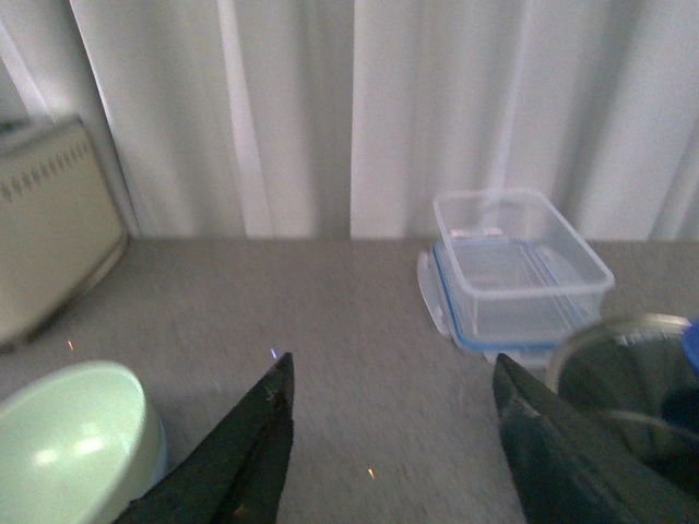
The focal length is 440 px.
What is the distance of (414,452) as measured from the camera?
1.044 ft

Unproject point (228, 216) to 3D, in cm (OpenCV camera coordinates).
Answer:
(-17.1, -7.1, 61.3)

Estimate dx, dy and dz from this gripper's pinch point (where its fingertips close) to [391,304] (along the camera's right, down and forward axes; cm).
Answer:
(3.7, 1.7, 37.1)

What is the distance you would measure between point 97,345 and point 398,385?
304 millimetres

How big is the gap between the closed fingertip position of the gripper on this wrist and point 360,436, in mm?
255

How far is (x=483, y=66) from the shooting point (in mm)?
482

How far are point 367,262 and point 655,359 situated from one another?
32.5 centimetres

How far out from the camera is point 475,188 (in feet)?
1.84

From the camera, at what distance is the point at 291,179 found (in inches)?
22.18

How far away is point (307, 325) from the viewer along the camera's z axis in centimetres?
44.7

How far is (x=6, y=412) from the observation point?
0.28 meters

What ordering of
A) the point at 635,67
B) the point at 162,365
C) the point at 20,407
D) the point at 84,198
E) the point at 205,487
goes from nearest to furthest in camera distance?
the point at 205,487 < the point at 20,407 < the point at 162,365 < the point at 635,67 < the point at 84,198

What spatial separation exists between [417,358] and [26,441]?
0.991 feet

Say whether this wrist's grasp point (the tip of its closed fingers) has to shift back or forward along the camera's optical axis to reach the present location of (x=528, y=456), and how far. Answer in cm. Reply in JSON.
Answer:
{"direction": "back", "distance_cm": 1.8}

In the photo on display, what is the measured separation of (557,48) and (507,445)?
19.17 inches

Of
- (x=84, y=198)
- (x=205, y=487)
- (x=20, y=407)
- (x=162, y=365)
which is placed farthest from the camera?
(x=84, y=198)

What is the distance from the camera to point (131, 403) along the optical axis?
285mm

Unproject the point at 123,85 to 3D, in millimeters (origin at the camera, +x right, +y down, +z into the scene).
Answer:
(-260, -210, 497)

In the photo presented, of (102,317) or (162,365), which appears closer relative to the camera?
(162,365)

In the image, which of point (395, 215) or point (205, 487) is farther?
point (395, 215)

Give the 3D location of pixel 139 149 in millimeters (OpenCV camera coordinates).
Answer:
(-264, -149, 542)

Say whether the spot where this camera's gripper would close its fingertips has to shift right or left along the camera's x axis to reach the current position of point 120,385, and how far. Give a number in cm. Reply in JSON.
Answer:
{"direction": "left", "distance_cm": 15.8}

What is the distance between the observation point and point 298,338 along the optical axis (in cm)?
43.1

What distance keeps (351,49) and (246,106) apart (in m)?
0.14

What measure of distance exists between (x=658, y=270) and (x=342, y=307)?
1.233 feet

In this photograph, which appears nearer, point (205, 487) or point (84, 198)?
point (205, 487)

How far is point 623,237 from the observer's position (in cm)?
57.0
